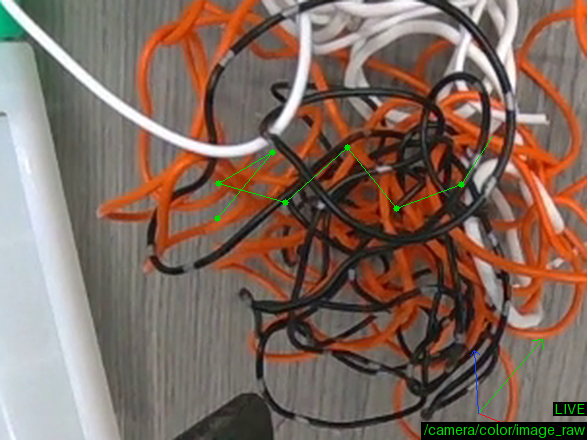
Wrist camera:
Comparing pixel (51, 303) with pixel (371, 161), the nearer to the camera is pixel (371, 161).
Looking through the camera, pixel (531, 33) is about 20 centimetres away.
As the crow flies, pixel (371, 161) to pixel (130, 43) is 9 centimetres.
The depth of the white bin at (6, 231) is 21 centimetres.
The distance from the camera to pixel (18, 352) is 22 centimetres.
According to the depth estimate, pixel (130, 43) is 23 centimetres from the camera.
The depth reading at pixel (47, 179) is 22 centimetres.
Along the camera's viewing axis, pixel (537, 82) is 20 centimetres out.
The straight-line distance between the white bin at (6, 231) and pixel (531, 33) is 13 centimetres.
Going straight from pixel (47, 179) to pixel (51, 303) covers 3 centimetres.
